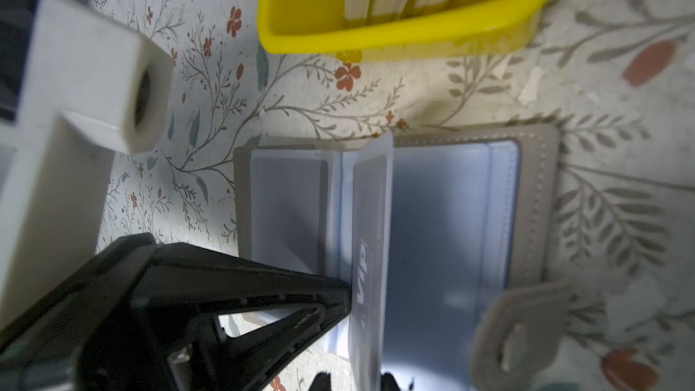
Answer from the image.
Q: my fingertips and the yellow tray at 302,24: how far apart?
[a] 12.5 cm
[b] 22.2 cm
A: [a]
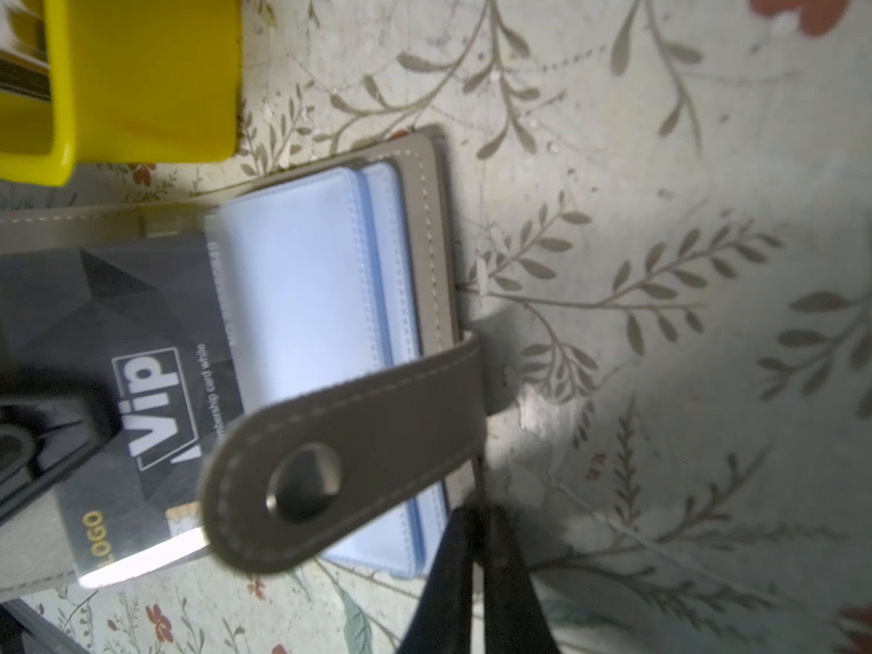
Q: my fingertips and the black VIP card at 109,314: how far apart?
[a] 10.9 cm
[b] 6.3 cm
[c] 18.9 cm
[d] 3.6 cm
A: [a]
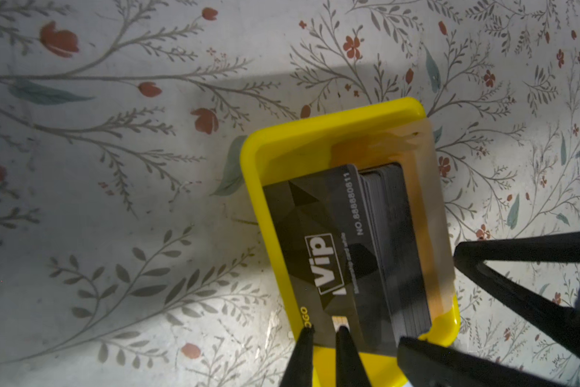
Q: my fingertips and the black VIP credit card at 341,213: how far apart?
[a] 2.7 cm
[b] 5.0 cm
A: [b]
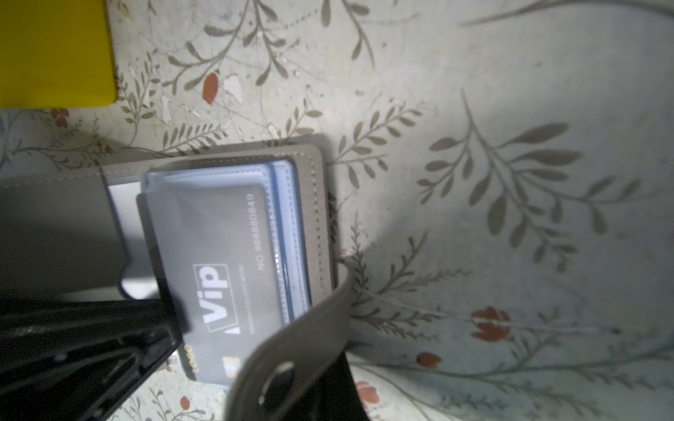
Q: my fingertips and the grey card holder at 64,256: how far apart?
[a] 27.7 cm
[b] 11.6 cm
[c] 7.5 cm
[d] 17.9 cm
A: [b]
